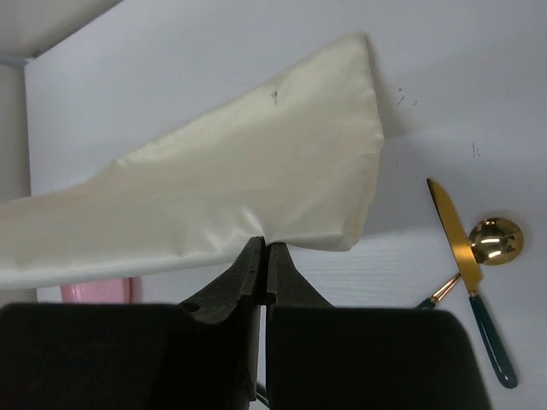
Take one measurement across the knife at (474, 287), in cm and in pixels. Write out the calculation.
Physical span: about 18.9 cm
Opposite edges: (438, 184), (511, 388)
Apparent span = sqrt((511 - 438)^2 + (388 - 184)^2) = 217 px
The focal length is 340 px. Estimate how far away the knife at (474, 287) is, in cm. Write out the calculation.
Distance from the camera = focal length * physical span / apparent span = 340 * 18.9 / 217 = 29.6 cm
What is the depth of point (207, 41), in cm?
47.5
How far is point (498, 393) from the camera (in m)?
0.300
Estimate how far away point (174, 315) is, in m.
0.037
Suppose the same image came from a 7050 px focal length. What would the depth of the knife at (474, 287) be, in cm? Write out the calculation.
Distance from the camera = focal length * physical span / apparent span = 7050 * 18.9 / 217 = 614.0 cm
